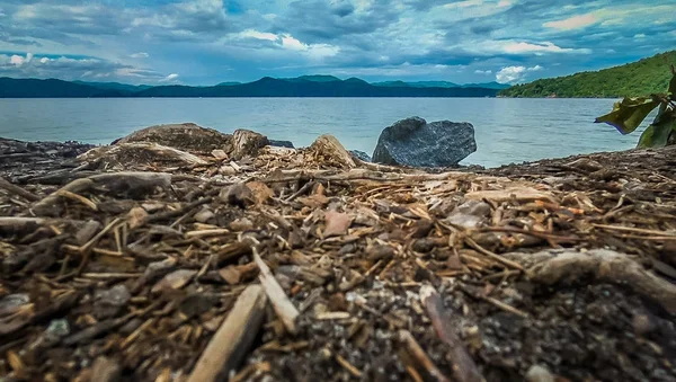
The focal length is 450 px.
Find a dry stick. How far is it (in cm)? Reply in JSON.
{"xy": [276, 295], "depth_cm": 31.6}
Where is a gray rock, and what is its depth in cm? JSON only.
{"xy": [180, 138], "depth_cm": 106.1}
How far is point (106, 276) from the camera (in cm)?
33.5
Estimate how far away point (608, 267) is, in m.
0.329
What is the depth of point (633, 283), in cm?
32.3
